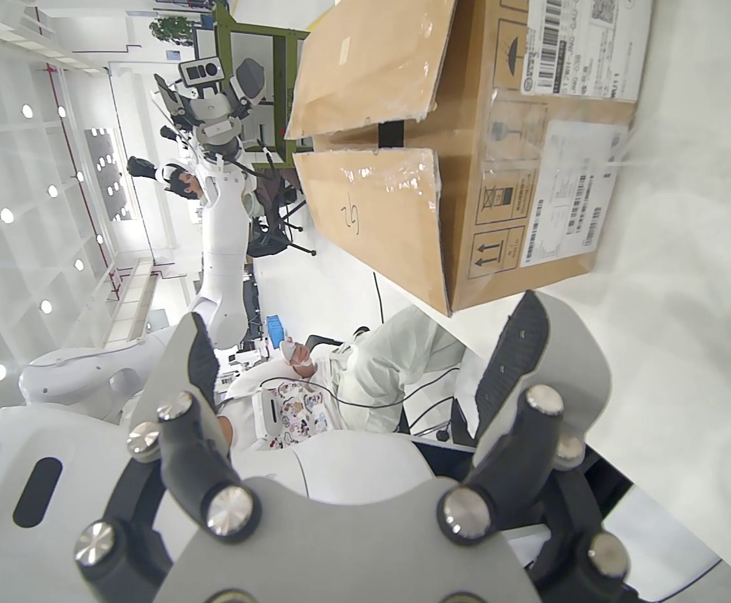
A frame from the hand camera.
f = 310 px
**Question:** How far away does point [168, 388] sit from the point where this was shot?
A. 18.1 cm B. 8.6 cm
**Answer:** B

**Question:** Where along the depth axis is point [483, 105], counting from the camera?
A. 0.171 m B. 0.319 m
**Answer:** A

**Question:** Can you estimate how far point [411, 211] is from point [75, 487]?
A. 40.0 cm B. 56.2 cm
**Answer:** A

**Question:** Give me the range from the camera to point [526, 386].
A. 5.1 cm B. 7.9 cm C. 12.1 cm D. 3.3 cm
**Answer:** B

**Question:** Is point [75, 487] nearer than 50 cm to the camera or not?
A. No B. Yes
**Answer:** B

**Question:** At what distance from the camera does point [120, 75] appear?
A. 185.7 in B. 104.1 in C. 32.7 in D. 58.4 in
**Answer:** A

